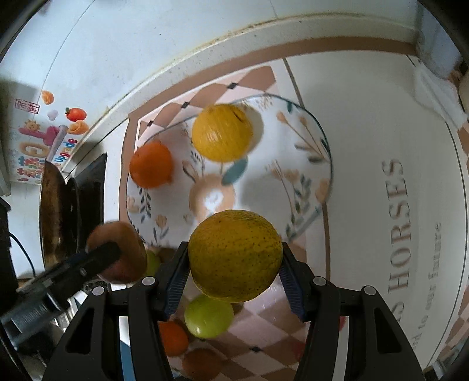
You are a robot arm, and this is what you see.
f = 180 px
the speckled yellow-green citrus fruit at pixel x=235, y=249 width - 5cm
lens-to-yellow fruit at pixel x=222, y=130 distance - 15cm
